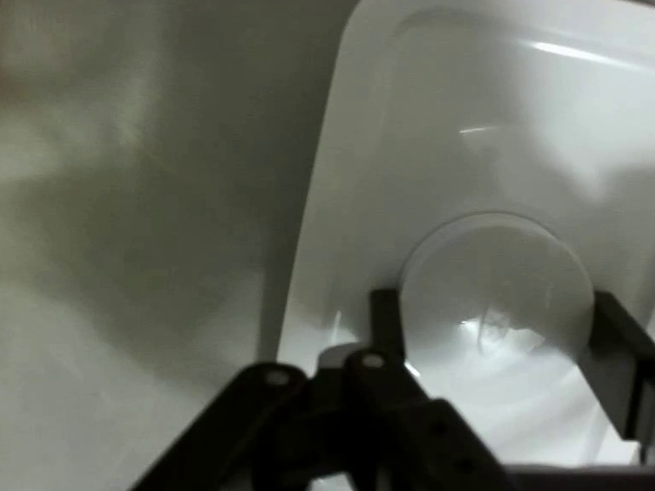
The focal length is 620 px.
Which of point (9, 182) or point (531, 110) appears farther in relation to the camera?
point (9, 182)

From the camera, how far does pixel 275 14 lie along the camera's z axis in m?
0.190

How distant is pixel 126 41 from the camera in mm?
196

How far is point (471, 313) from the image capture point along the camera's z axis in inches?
6.39

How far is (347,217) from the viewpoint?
0.165 m

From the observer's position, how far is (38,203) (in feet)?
0.687

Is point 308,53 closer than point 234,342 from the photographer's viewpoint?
Yes

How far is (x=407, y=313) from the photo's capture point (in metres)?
0.165

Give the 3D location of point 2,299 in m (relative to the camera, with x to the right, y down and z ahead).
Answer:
(-0.107, 0.018, 0.218)

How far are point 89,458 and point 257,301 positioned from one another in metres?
0.085

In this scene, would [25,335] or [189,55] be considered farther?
[25,335]

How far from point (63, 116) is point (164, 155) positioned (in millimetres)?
32

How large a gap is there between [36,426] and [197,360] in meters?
0.063

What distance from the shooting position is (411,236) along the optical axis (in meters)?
0.167

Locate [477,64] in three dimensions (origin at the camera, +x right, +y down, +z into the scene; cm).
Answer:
(3.8, -4.5, 15.3)

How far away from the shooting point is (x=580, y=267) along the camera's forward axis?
15.6 cm

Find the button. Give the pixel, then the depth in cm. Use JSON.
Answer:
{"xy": [497, 263], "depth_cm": 15.9}

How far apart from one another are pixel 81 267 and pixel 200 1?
93 millimetres
